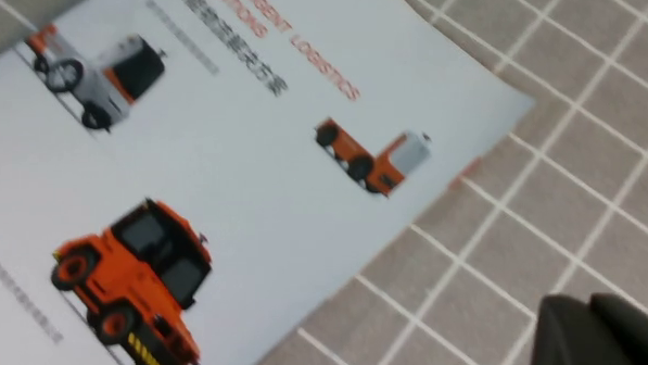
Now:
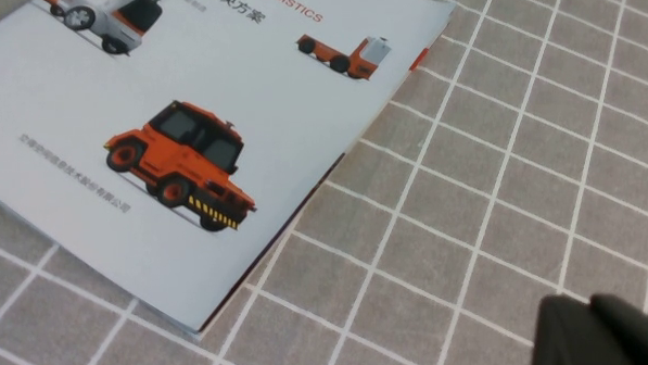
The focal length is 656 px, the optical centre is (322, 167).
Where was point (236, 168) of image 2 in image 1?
[192, 302]
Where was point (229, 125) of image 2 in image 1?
[201, 239]
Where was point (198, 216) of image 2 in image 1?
[133, 362]
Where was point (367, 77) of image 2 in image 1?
[387, 193]
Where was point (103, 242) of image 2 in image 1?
out of view
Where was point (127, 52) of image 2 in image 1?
[108, 127]
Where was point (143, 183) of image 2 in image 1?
[85, 308]
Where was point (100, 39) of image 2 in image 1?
[81, 107]
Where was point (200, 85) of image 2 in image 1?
[182, 179]
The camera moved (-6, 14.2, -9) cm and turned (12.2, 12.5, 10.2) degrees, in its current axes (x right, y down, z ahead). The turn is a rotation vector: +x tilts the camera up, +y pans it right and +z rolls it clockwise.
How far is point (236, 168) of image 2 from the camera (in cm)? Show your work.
In image 1: (192, 302)
Lens distortion: small
With the camera's turn undone = (192, 302) rotated by (-12.2, -12.5, -10.2) degrees = (62, 511)
Shift in y = 511 - 168 = 343 px
Pixels from centre = 511 - 167 = 344 px
Depth = (focal length × move down - pixels from centre × move ahead) / shift = (656 × 14.2 - 344 × (-9)) / 343 = (9315.2 - (-3096)) / 343 = 12411.2 / 343 = 36.2 cm
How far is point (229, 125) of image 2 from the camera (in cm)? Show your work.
In image 1: (201, 239)
Lens distortion: small
With the camera's turn undone = (201, 239) rotated by (-12.2, -12.5, -10.2) degrees = (64, 433)
Shift in y = 433 - 125 = 308 px
Pixels from centre = 433 - 167 = 266 px
Depth = (focal length × move down - pixels from centre × move ahead) / shift = (656 × 14.2 - 266 × (-9)) / 308 = (9315.2 - (-2394)) / 308 = 11709.2 / 308 = 38.0 cm
